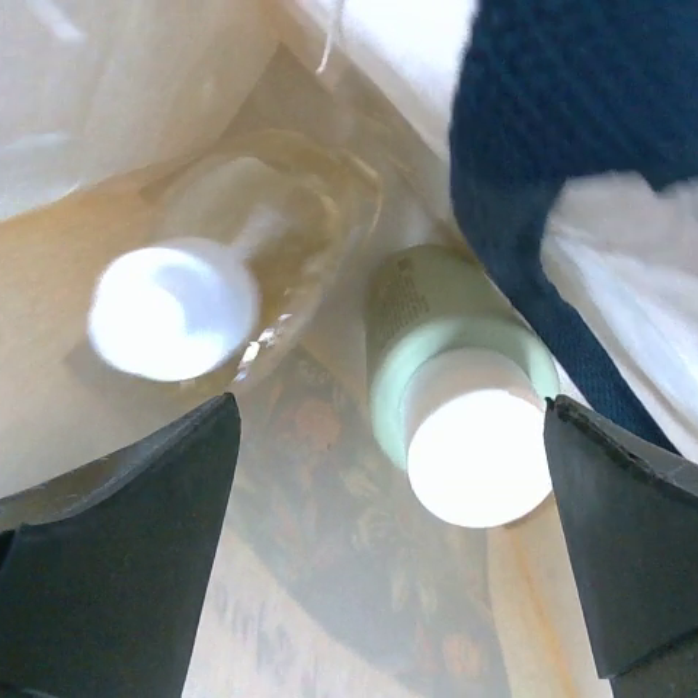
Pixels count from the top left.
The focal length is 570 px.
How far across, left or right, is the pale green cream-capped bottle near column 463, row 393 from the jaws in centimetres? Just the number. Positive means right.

2.1

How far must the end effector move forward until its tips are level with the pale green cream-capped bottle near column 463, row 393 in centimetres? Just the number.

1.3

